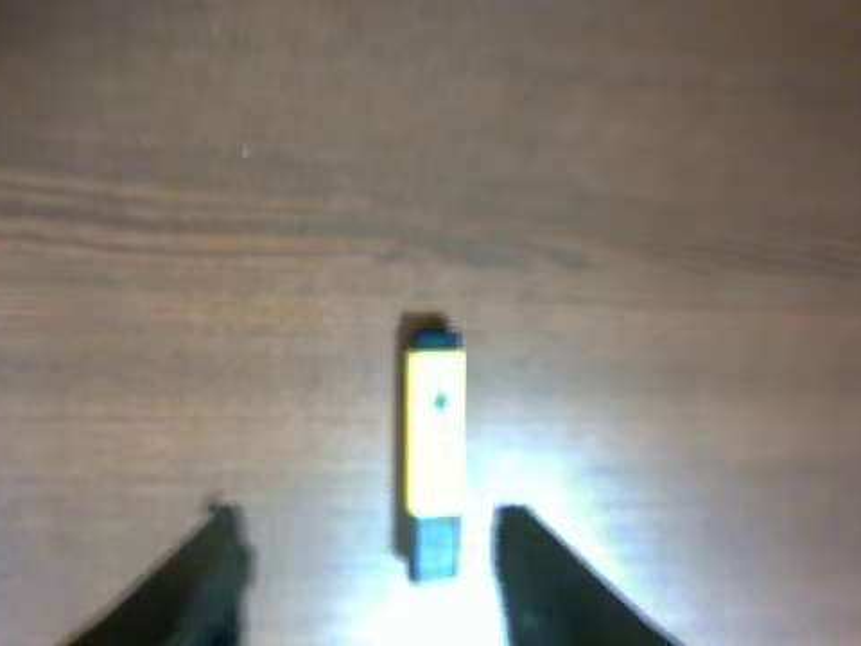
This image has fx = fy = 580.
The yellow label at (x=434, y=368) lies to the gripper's right.
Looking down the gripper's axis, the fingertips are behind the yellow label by 154 millimeters.
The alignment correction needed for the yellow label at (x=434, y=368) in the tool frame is 25 millimeters to the right and 55 millimeters down.
